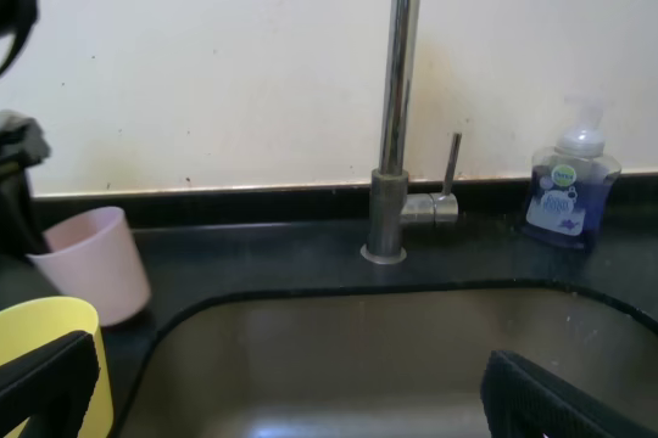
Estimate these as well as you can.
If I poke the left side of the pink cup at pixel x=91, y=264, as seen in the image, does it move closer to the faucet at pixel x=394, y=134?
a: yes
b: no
a
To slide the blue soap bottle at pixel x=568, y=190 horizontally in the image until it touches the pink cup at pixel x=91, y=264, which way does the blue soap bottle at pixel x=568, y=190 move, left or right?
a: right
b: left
b
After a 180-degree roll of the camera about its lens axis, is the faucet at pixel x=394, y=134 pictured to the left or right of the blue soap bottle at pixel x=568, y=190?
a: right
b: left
a
